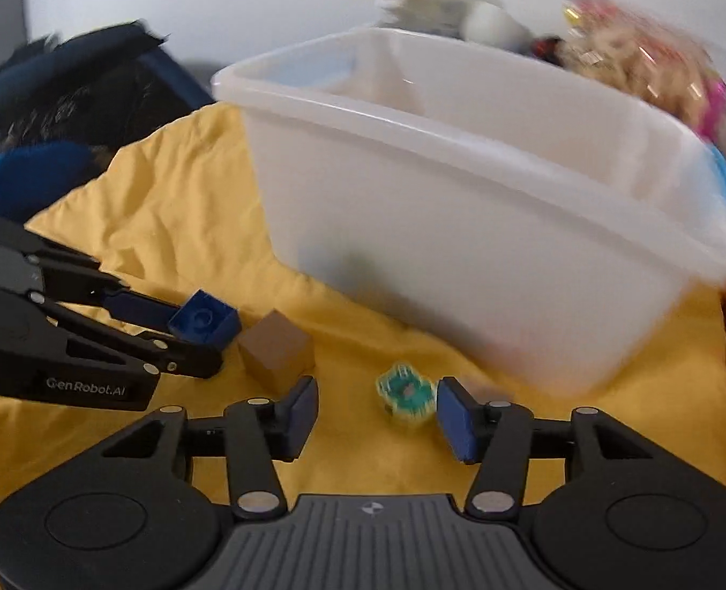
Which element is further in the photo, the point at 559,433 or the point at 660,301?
the point at 660,301

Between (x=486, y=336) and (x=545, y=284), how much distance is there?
0.053m

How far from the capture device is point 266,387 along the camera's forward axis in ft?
0.671

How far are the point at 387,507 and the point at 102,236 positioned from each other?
325 millimetres

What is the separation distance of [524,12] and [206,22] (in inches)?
29.70

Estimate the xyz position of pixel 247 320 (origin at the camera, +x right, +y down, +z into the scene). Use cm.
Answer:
(-7.0, 1.5, 23.5)

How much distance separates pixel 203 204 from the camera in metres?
0.318

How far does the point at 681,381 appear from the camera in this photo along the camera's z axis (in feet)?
0.652

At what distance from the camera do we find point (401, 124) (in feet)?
0.451

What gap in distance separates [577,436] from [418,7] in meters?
0.584

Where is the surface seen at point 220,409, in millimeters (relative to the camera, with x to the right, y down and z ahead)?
(-74, 60, 194)

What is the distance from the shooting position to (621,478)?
0.178ft

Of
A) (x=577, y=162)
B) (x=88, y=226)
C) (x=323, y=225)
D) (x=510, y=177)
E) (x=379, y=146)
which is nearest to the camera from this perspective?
(x=510, y=177)

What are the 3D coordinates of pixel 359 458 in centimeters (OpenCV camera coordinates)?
(-0.2, 7.8, 18.0)

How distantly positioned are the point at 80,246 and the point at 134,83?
81.1 centimetres

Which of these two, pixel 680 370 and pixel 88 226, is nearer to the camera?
pixel 680 370

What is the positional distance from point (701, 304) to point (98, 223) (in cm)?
51.0

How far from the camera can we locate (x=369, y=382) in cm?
21.2

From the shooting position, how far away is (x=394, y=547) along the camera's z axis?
4.7 cm

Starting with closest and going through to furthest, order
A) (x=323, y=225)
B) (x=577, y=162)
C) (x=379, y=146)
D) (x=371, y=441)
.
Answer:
(x=379, y=146) < (x=371, y=441) < (x=323, y=225) < (x=577, y=162)

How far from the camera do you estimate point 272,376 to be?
0.623ft

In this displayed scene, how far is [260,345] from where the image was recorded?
195 mm

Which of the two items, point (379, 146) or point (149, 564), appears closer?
point (149, 564)
